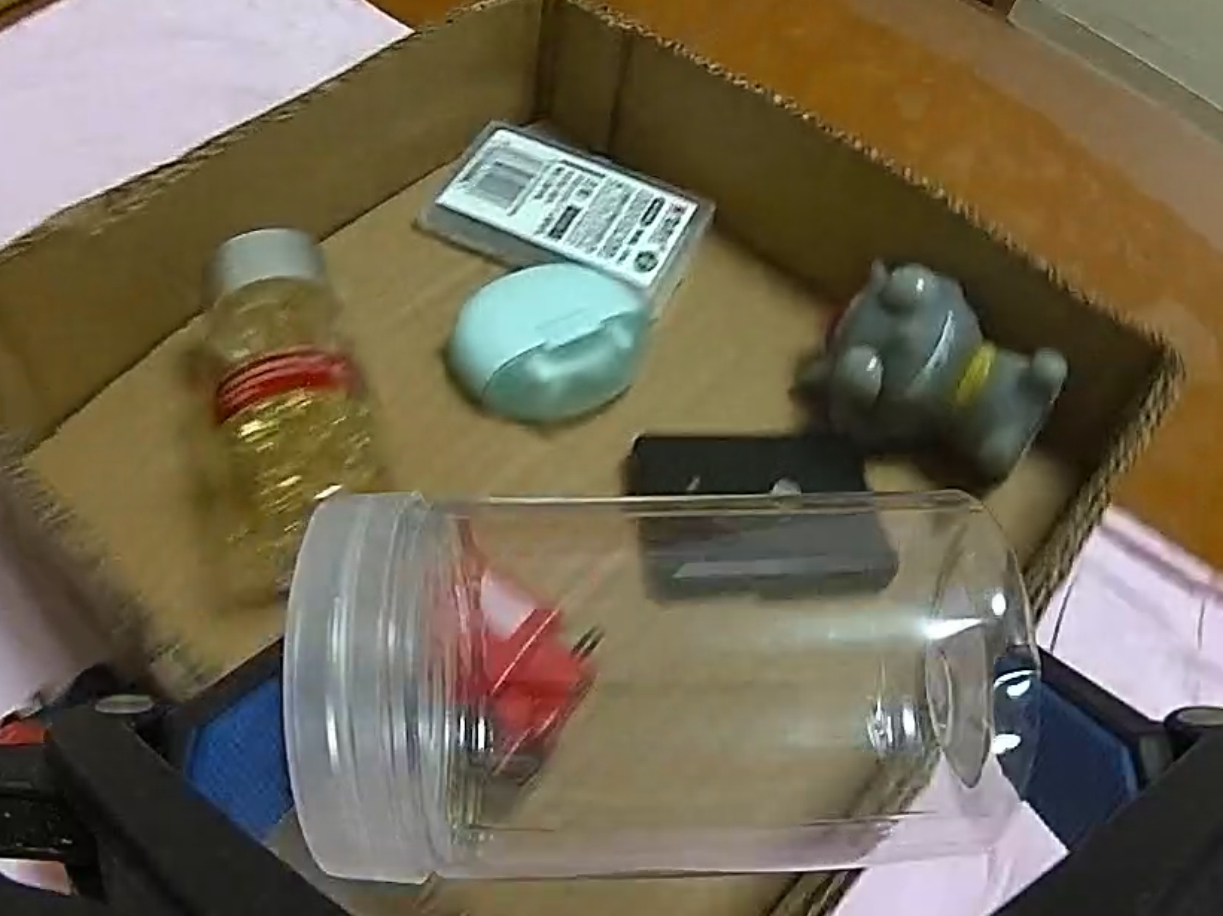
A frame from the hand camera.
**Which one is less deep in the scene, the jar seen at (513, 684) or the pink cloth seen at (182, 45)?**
jar

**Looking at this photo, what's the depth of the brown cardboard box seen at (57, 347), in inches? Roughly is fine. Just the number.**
11

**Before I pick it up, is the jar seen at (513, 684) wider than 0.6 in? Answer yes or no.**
yes

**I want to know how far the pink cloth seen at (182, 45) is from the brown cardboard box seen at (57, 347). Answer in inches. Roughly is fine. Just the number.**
8

